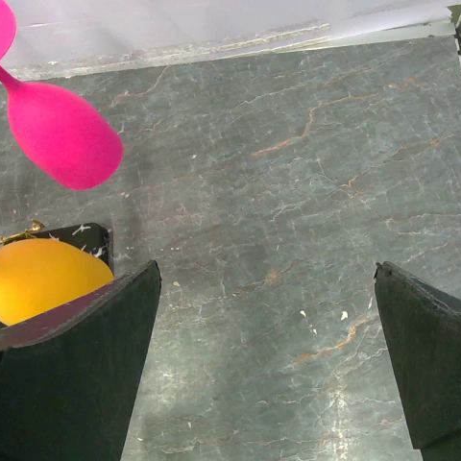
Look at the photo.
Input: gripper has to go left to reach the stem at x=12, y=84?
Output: Yes.
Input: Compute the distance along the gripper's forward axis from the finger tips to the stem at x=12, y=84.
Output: Approx. 19.5 cm.
